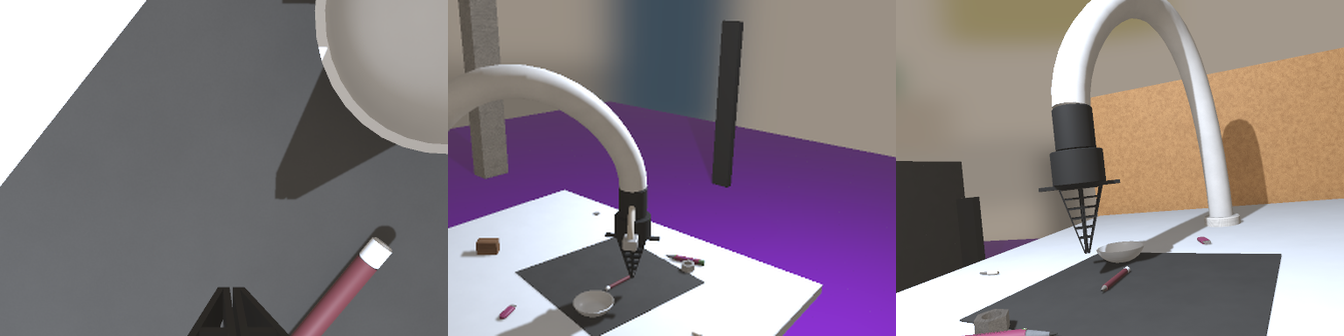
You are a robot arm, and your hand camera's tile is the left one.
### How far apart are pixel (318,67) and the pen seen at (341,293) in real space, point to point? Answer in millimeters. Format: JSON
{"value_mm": 85}

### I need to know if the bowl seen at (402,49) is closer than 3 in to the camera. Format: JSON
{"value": false}

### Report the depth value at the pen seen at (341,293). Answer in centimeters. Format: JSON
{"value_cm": 15.7}

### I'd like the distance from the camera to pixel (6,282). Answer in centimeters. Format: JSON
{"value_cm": 15.9}

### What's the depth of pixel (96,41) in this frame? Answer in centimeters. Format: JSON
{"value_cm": 14.2}

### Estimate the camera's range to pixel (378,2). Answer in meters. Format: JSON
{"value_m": 0.138}

